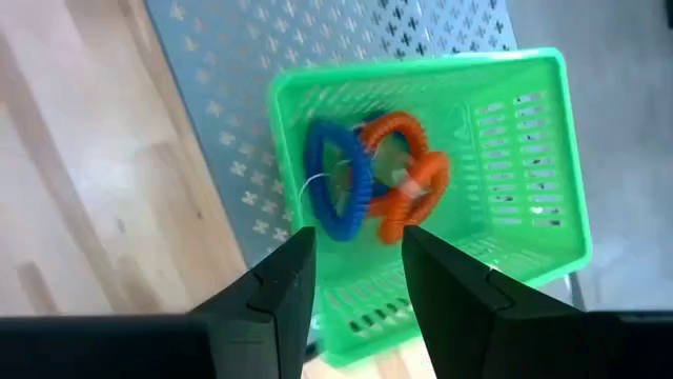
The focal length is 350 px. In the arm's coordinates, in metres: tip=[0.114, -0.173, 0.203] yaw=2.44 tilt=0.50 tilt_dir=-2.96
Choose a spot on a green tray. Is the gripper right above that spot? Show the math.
Green tray: at (514, 137)
Where the gripper would land: (268, 212)
Offset right in the image ≈ 0.139 m
Offset up in the image ≈ 0.055 m
Image right, in the arm's axes = (cos(yaw), sin(yaw)) = (cos(2.44), sin(2.44)) = (-0.764, 0.645)
Image up, in the arm's axes = (-sin(yaw), cos(yaw)) = (-0.645, -0.764)
Move = offset right × image right + offset up × image up = 0.139 × (-0.764, 0.645) + 0.055 × (-0.645, -0.764) = (-0.142, 0.048) m
Target = tip + move = (0.114, -0.173) + (-0.142, 0.048) = (-0.028, -0.125) m
Distance to move = √((-0.142)² + 0.048²) = 0.150 m
Lined up (within 0.02 m)? 0.150 ≥ 0.02, so no
